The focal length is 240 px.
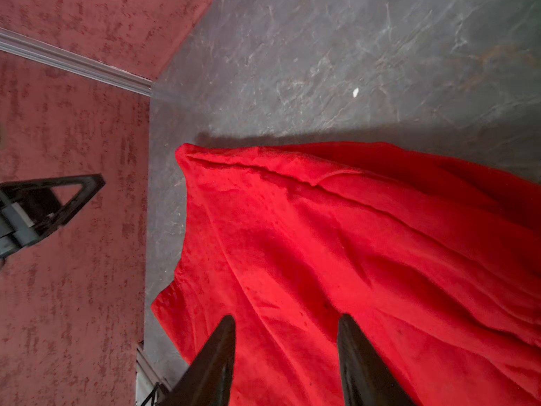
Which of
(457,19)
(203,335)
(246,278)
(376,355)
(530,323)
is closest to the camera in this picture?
(376,355)

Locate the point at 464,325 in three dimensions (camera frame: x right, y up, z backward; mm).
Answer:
(96, -57, -113)

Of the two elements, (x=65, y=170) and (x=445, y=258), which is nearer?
(x=445, y=258)

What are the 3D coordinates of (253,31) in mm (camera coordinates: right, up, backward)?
(-23, 235, -338)

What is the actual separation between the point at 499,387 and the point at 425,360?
0.107 feet

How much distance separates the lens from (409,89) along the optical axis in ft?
0.583

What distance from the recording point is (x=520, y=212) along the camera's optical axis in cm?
11.6

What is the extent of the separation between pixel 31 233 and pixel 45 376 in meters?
0.548

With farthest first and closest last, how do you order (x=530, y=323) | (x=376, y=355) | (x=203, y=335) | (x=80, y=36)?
1. (x=80, y=36)
2. (x=203, y=335)
3. (x=530, y=323)
4. (x=376, y=355)

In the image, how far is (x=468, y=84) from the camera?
0.150 meters

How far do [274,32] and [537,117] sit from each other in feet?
0.929

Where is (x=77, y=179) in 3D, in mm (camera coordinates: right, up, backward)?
(-230, 27, -294)

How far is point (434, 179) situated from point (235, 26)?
0.378 metres

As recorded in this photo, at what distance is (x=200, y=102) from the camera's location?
1.520 feet

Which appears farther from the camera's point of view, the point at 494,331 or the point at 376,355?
the point at 494,331

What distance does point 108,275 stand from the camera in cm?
68.4

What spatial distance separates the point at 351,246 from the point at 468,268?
0.220 feet

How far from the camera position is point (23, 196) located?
27.0 cm

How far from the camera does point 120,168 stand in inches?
28.11

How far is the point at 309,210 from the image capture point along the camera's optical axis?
0.195m

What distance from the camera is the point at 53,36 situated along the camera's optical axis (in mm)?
582

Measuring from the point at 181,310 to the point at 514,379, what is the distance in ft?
1.373

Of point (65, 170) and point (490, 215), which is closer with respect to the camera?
point (490, 215)
